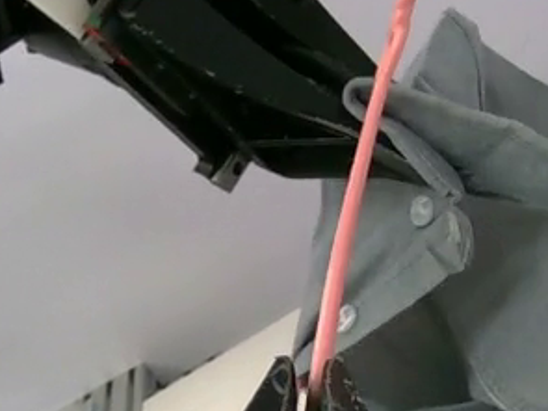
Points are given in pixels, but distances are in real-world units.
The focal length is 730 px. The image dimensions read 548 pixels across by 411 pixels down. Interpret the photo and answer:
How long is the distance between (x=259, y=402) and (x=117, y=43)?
0.16 metres

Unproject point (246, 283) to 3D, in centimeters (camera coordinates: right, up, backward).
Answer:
(-3.0, -8.7, -80.2)

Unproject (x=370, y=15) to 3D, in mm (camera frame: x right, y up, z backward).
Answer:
(96, 185, -732)

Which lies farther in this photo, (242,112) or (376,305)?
(242,112)

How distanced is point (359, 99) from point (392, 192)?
35mm

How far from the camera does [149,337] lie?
0.81 m

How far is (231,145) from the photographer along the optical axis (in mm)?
301

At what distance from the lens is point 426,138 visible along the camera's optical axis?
0.797 feet

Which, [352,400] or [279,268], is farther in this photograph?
[279,268]

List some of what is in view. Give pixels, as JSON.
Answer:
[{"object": "hanger", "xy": [394, 28]}]

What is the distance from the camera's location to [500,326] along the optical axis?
0.29m

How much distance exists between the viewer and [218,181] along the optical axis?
0.30 metres

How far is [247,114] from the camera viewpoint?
0.28 metres

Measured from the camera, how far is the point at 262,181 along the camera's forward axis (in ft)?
2.52

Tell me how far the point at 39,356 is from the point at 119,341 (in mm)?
86

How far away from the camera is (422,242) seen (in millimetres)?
249

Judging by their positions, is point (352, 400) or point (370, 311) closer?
point (352, 400)

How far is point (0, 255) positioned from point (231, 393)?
0.916 feet
